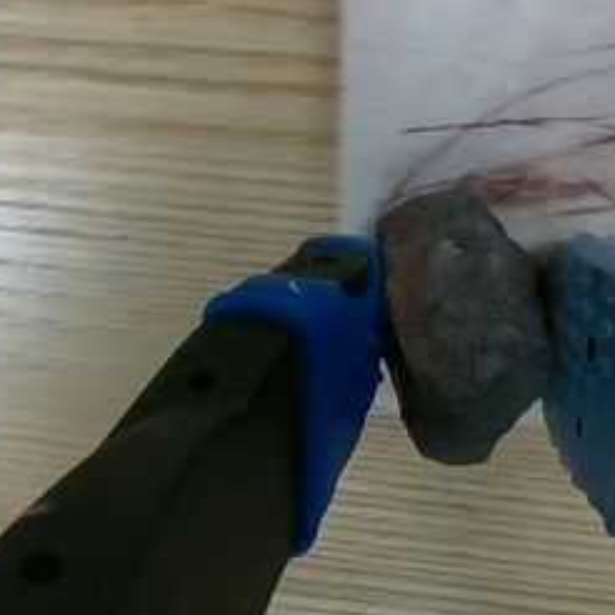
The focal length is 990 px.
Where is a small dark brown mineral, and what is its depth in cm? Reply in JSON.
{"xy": [471, 346], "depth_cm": 11.8}
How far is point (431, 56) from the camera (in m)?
0.102
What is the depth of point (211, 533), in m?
0.090
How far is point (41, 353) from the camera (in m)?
0.142
